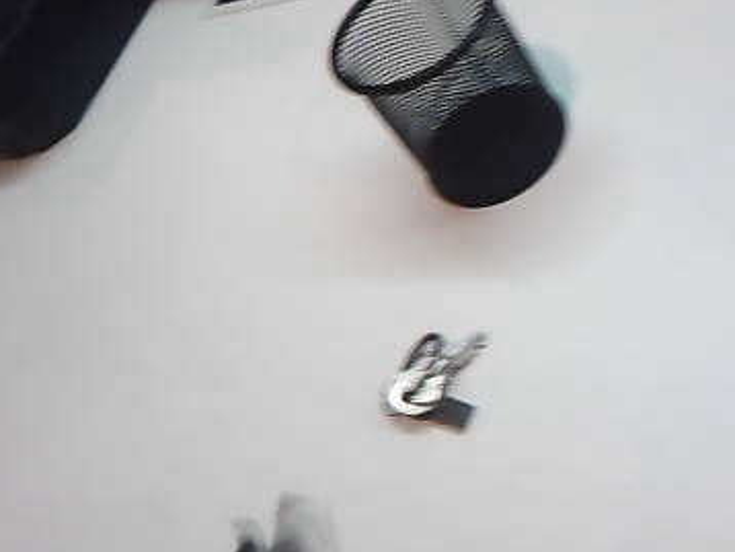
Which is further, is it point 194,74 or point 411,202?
point 194,74

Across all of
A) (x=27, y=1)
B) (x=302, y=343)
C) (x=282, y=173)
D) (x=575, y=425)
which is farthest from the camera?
(x=27, y=1)

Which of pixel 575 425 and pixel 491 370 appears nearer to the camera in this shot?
pixel 575 425

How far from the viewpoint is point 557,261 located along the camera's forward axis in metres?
0.44

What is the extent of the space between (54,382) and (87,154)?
222 mm

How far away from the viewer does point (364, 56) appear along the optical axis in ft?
1.55

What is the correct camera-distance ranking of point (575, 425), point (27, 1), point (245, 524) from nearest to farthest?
point (575, 425)
point (245, 524)
point (27, 1)

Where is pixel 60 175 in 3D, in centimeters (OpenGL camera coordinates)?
(-24.8, 8.1, -75.0)

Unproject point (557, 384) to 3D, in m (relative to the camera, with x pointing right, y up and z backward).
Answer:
(0.082, -0.046, -0.409)

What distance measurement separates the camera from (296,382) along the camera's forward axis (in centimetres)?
49.1

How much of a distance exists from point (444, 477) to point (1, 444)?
1.046ft

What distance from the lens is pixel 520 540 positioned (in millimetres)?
382

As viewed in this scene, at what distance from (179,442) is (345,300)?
11.8 centimetres

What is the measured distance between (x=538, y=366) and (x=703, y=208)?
10.2cm

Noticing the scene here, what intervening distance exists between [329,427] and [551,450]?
0.12 meters

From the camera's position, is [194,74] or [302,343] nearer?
[302,343]

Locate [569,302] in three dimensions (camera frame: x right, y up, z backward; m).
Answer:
(0.092, -0.012, -0.428)

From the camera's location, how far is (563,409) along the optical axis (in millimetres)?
402

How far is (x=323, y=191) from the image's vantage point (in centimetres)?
56.5

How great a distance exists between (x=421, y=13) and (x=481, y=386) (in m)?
0.19

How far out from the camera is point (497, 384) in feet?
1.39

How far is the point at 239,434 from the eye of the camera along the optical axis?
49.3 cm

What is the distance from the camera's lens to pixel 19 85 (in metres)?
0.74
